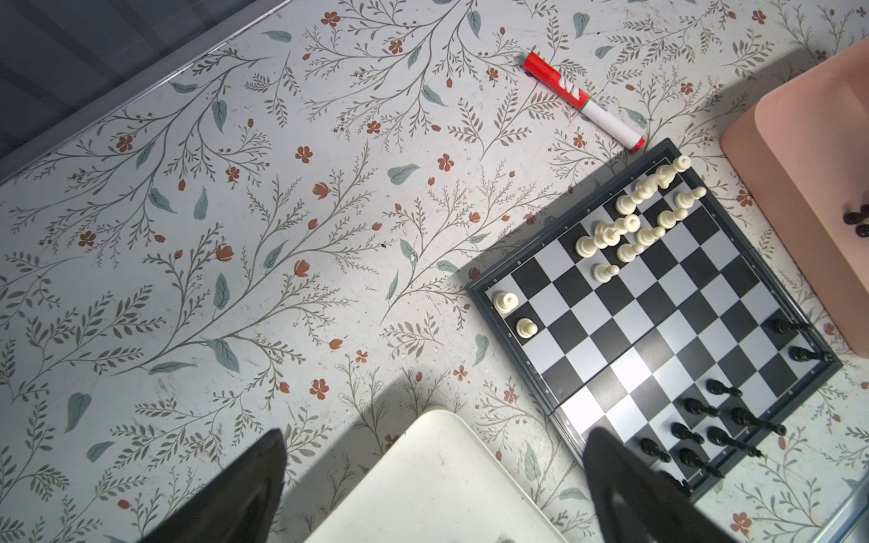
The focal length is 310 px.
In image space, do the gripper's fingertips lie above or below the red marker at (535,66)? below
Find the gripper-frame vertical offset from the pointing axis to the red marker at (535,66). up 0.123 metres
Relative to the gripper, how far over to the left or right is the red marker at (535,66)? right 0.109 metres
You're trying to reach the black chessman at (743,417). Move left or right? right
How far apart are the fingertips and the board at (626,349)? 0.246 metres
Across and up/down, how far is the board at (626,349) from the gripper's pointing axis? right 0.173 metres, then down 0.092 metres
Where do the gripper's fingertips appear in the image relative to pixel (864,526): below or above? above
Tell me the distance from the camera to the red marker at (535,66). 0.315 metres
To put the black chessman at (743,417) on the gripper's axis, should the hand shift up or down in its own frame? down
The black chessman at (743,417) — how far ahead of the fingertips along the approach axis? 0.117 metres
